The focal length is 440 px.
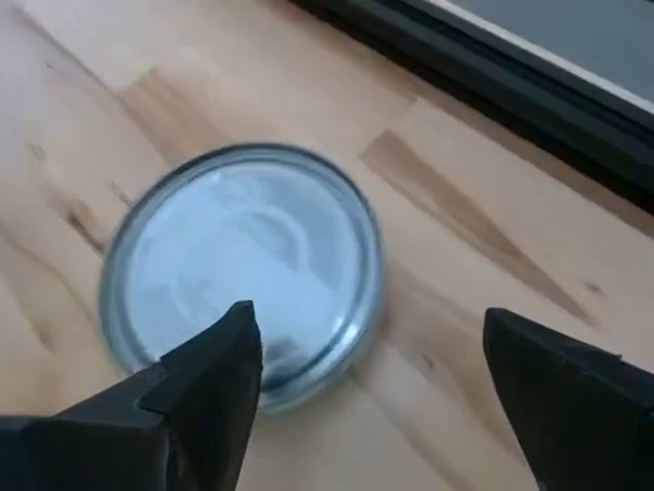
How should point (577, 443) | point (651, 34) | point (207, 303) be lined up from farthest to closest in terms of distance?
point (651, 34)
point (207, 303)
point (577, 443)

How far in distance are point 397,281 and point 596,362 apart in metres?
0.085

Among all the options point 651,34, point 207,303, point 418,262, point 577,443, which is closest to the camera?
point 577,443

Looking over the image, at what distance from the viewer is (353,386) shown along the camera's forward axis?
14.2 cm

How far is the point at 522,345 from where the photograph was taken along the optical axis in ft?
0.284

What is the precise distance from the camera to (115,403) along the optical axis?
0.060 metres

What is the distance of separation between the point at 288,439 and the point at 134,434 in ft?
0.321

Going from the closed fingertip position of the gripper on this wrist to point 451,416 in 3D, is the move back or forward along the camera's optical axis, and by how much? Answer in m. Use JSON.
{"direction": "forward", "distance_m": 0.025}

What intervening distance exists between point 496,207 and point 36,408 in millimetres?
179

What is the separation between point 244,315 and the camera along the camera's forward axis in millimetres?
98

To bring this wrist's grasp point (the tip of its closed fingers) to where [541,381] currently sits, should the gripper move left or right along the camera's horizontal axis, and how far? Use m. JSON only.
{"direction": "right", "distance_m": 0.027}

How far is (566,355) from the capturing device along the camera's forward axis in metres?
0.076

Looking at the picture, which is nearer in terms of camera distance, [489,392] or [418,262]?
[489,392]

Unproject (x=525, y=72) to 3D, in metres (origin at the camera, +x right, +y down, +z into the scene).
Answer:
(0.075, -0.065, 0.166)

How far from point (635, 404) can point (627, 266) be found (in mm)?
103

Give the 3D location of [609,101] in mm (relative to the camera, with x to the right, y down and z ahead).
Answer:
(99, -51, 153)

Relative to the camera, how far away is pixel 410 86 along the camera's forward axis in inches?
7.54

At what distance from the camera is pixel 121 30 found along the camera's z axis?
0.240 m

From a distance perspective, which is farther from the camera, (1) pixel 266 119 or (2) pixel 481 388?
(1) pixel 266 119

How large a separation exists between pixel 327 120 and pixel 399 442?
129 millimetres

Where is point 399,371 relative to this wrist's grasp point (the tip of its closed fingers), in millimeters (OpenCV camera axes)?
(11, 21, 33)

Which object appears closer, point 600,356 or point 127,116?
point 600,356

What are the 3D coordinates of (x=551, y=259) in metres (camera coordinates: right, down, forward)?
(0.077, 0.005, 0.149)

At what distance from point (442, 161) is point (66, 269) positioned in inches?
6.15

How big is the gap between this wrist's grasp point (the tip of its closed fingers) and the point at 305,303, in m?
0.026

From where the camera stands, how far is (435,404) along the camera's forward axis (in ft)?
0.447

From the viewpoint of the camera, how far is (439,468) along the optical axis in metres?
0.129
